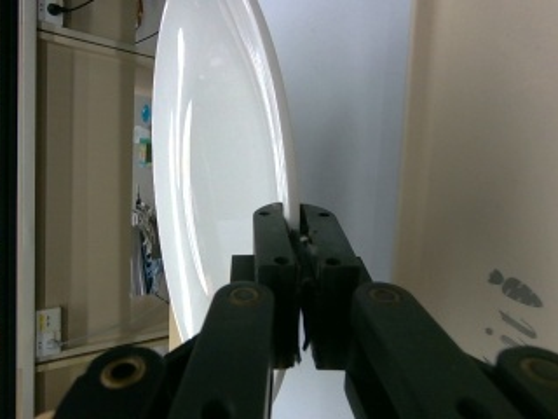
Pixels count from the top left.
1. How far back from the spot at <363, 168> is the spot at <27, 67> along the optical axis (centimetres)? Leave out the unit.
94.6
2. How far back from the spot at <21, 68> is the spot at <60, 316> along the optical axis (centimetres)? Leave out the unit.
41.6
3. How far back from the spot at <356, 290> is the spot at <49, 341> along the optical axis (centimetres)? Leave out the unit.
125.0
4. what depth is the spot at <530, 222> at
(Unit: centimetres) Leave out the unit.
15.2
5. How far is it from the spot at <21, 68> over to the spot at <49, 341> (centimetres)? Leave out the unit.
94.3
